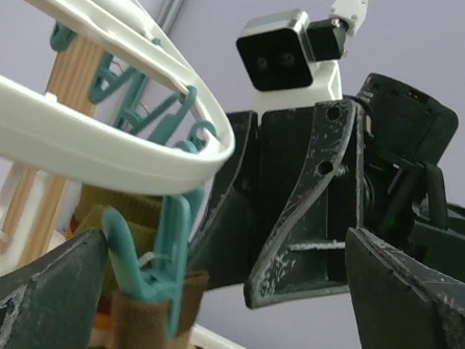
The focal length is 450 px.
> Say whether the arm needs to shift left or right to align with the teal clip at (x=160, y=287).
Left.
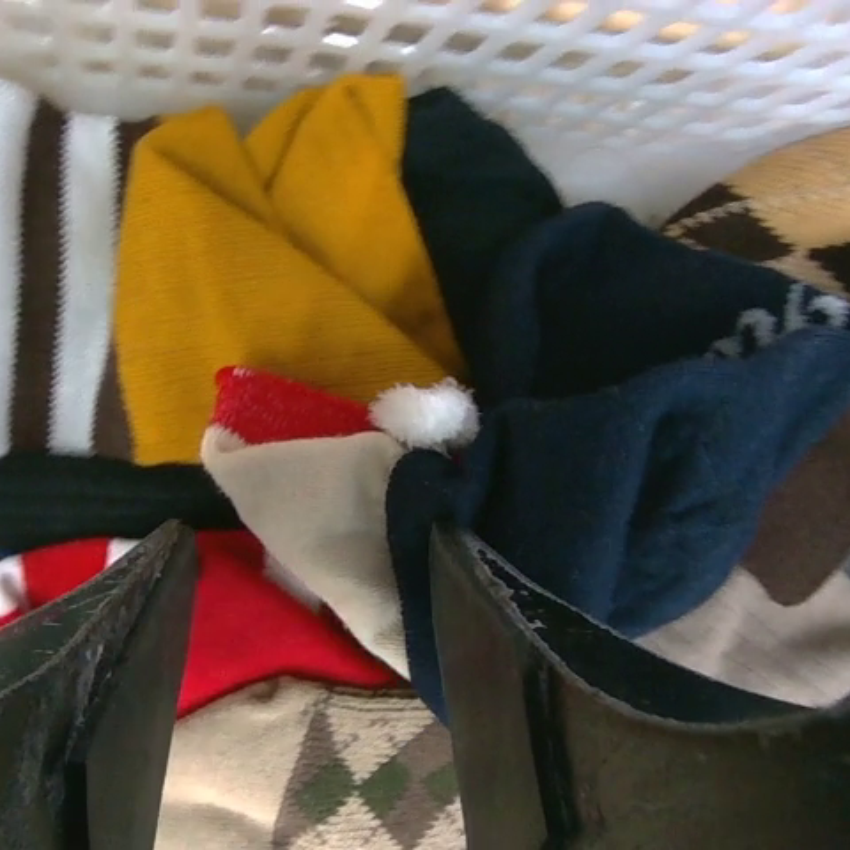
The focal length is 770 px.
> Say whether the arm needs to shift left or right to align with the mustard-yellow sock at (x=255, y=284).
Left.
